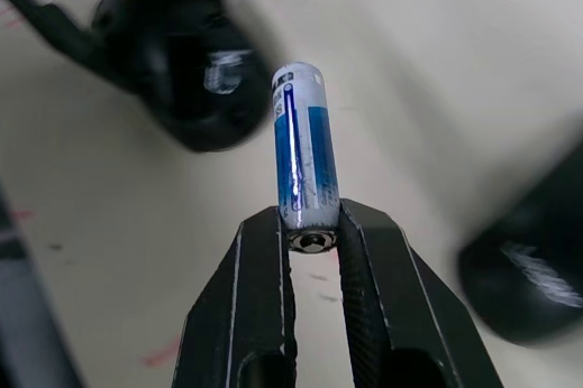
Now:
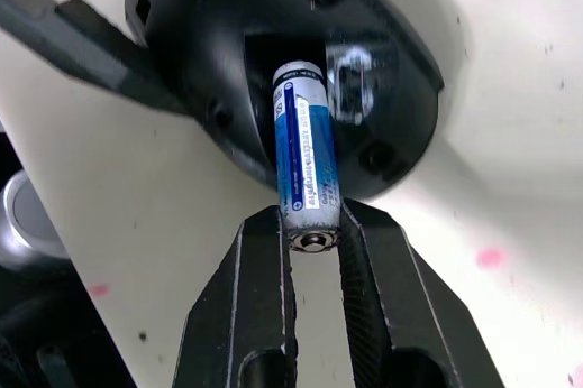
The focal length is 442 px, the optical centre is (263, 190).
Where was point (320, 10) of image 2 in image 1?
[210, 31]
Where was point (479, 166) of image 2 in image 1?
hidden
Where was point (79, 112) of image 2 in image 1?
[32, 85]
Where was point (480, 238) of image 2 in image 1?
hidden
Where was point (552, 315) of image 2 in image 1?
hidden
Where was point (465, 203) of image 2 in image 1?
hidden
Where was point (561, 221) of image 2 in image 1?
hidden
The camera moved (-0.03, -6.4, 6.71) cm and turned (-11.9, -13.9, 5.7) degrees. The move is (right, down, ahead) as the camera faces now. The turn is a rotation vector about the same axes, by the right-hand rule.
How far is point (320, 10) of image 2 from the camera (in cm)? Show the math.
Same point in image 1: (210, 31)
Lens distortion: small
With the camera's turn undone = (210, 31) rotated by (11.9, 13.9, -5.7) degrees = (296, -81)
Shift in y = -81 - 10 = -91 px
Pixels from centre = -81 - 190 = -271 px
Depth = (focal length * move down - pixels from centre * move ahead) / shift = (442 * (-6.4) - (-271) * 6.71) / (-91) = (-2828.8 - (-1818.41)) / (-91) = -1010.39 / (-91) = 11.1 cm
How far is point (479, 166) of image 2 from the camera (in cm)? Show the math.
Same point in image 1: hidden, so can't triangulate
Depth ≈ 12.1 cm
